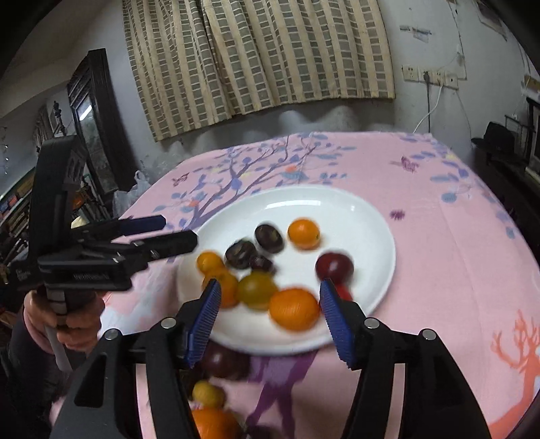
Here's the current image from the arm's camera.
### Give the depth of the spot at (194,335) relative to the camera. Reply in plain English.
It's roughly 2.8 inches from the lens.

### Tell me how far it is between the spot at (194,335) and the spot at (297,408). Reply in plain English.
Roughly 5.0 inches.

### Give the depth of the spot at (223,138) relative to the camera. Reply in plain English.
Around 44.3 inches.

### How far is the spot at (136,159) to the spot at (304,357)? Reply in plain English.
approx 71.4 inches

### Length of the straight line joining the spot at (143,206) and the spot at (223,138)? Reply in plain English.
Best guess: 31.0 inches.

### Who is nearer to the camera, the spot at (304,357) or the spot at (136,159)? Reply in plain English.
The spot at (304,357), by the look of it.

